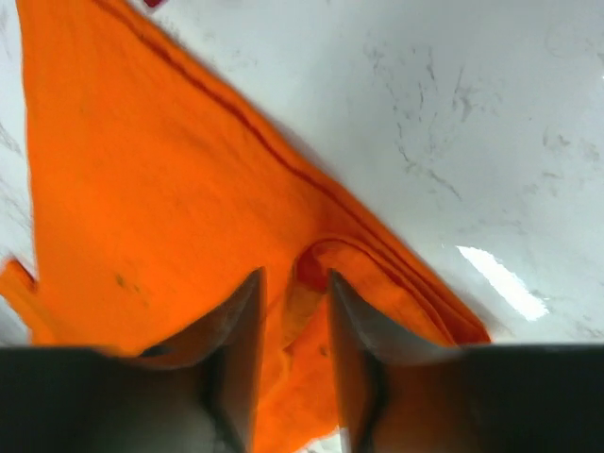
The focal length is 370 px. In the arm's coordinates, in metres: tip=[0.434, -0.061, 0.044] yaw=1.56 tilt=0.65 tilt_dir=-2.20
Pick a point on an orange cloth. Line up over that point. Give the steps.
Orange cloth: pixel (168, 191)
Spot straight below the gripper: (329, 245)
Offset right in the image ≈ -0.107 m
Offset up in the image ≈ 0.003 m
Image right, in the arm's axes = (cos(yaw), sin(yaw)) = (cos(1.56), sin(1.56)) = (0.011, 1.000)
Image up, in the arm's axes = (-sin(yaw), cos(yaw)) = (-1.000, 0.011)
Move = offset right · image right + offset up · image up = -0.107 · (0.011, 1.000) + 0.003 · (-1.000, 0.011) = (-0.004, -0.107) m
Target = tip + move = (0.434, -0.061) + (-0.004, -0.107) = (0.430, -0.168) m
Length of the move = √((-0.004)² + (-0.107)²) = 0.107 m
Already lined up (within 0.02 m)? 0.107 ≥ 0.02, so no
